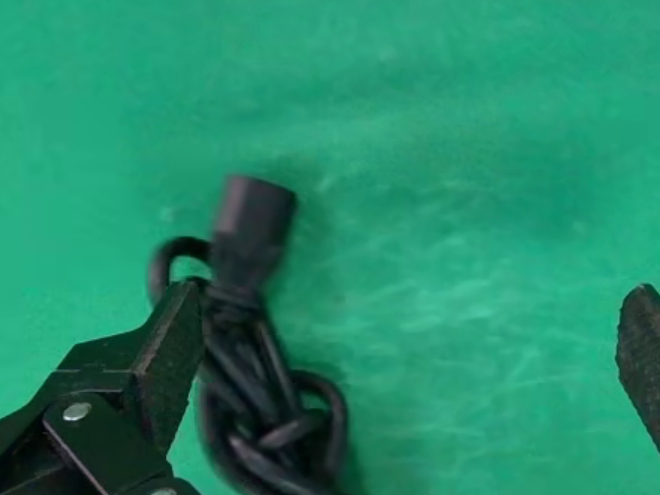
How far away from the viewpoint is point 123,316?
21.4 cm

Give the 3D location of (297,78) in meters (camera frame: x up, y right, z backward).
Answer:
(0.051, -0.010, -0.200)

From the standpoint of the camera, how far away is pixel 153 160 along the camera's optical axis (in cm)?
20.8

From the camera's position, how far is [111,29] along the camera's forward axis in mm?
205

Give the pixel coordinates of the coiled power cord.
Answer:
[262,413]

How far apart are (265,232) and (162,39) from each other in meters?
0.068

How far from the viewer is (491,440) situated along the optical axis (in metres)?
0.202

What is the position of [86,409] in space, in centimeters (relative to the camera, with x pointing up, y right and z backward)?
(-2.7, -4.0, -10.8)

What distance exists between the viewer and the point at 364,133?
198 millimetres

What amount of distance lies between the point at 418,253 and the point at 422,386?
0.139 feet

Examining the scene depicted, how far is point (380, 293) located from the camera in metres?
0.202

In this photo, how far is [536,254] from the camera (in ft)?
0.639

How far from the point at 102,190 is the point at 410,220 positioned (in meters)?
0.098

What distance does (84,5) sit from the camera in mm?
206

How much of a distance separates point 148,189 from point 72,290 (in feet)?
0.139
